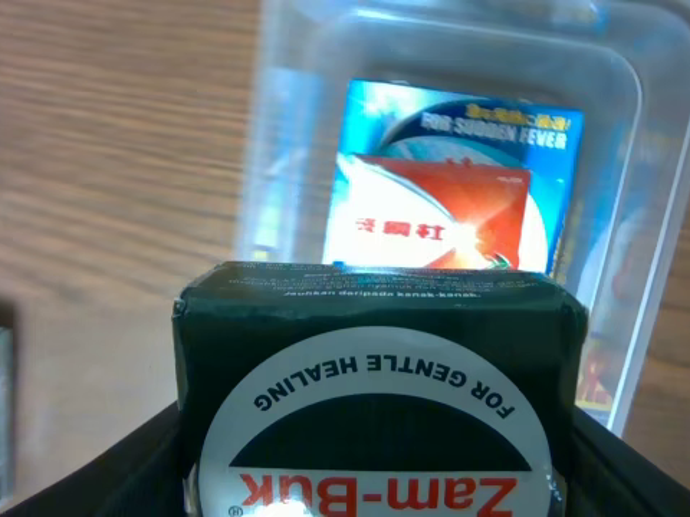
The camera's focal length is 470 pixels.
**Question:** Can you tell how far point (17, 240) is from the camera?
A) 11.3 in
B) 17.5 in
**Answer:** A

**Question:** Check whether the distance from the camera to point (460, 342) exceeds 6 in.
A) Yes
B) No
**Answer:** B

**Question:** distance from camera to point (673, 23)?
A) 17.7 in
B) 84.6 in
C) 8.1 in
D) 38.7 in
**Answer:** C

